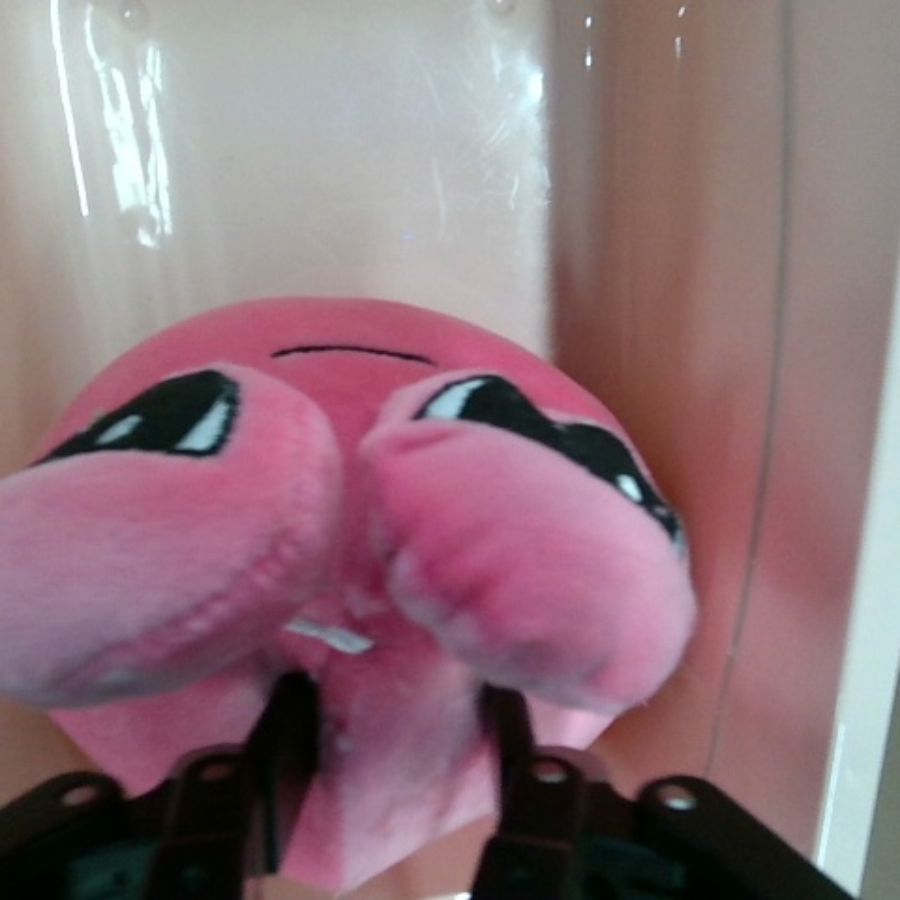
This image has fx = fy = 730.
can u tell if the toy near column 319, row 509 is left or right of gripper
My answer: left.
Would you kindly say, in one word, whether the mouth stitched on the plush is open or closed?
Closed
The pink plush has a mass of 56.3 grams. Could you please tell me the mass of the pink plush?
The pink plush has a mass of 56.3 grams.
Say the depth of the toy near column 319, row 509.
4.7 in.
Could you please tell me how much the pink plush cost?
Can't tell from the photo
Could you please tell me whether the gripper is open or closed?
It is open
